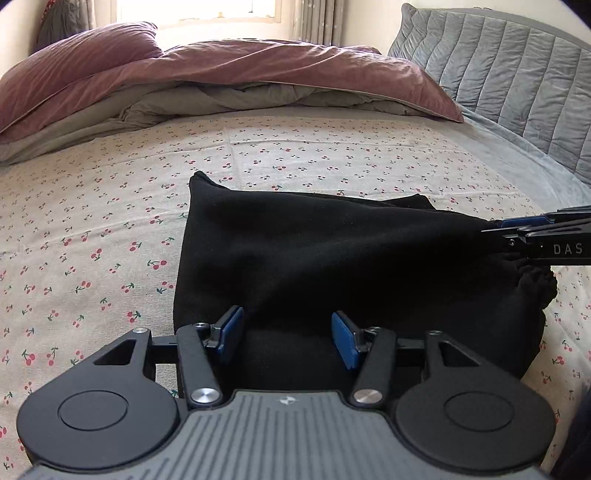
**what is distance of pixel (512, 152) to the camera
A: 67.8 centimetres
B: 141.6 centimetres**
A

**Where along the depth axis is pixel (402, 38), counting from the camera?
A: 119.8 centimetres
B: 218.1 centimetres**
A

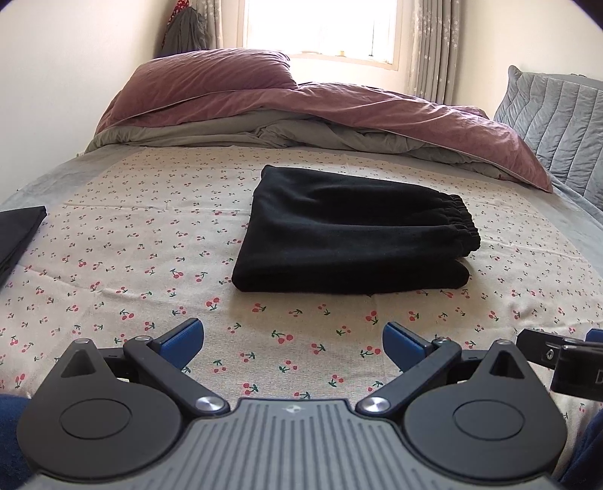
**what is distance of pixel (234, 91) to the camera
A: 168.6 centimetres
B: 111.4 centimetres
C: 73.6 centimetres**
C

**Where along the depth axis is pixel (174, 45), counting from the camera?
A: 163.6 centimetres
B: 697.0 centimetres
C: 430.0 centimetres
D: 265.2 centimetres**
A

